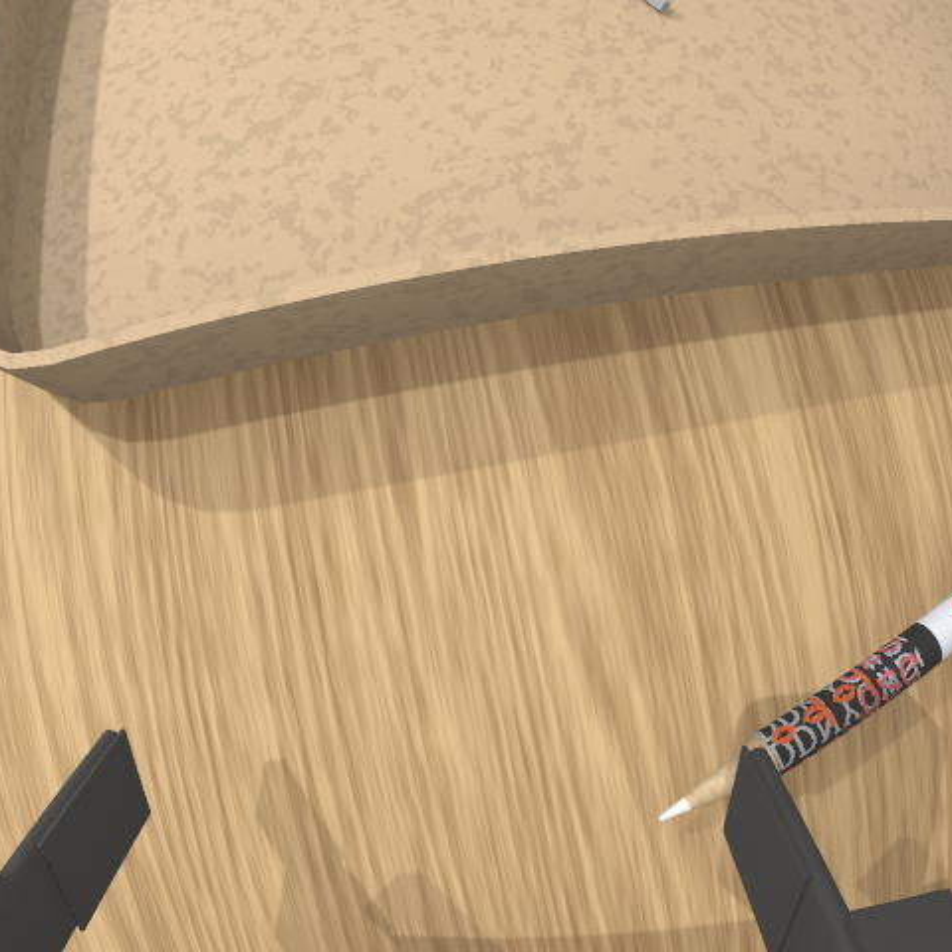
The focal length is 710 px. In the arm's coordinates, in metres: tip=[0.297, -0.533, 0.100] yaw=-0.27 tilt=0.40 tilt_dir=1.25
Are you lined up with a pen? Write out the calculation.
Pen: pixel (887, 667)
Going straight down, the gripper lands at: (436, 746)
Gap right in the image ≈ 0.087 m
Gap up in the image ≈ 0.014 m
Image right, in the arm's axes = (cos(yaw), sin(yaw)) = (cos(-0.27), sin(-0.27)) = (0.964, -0.267)
Image up, in the arm's axes = (-sin(yaw), cos(yaw)) = (0.267, 0.964)
Move = gap right × image right + gap up × image up = 0.087 × (0.964, -0.267) + 0.014 × (0.267, 0.964) = (0.088, -0.010) m
Goal = tip + move = (0.297, -0.533) + (0.088, -0.010) = (0.385, -0.543) m
Length of the move = √(0.088² + (-0.010)²) = 0.089 m
Lined up (within 0.02 m)? 0.089 ≥ 0.02, so no
